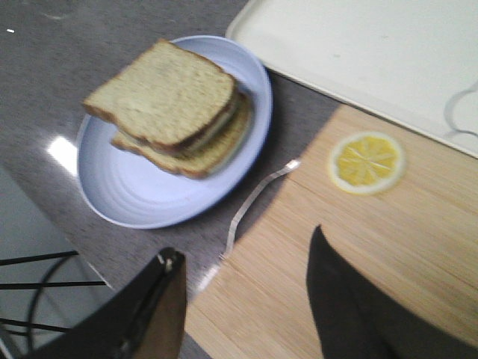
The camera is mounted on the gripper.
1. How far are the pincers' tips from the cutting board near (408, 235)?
19.8 centimeters
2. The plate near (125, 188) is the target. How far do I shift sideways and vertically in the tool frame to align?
left: 12.6 centimeters and down: 8.8 centimeters
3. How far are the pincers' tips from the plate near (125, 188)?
31.1 centimeters
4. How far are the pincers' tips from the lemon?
21.2 centimeters
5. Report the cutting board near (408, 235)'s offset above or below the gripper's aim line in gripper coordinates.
down: 6.8 centimeters
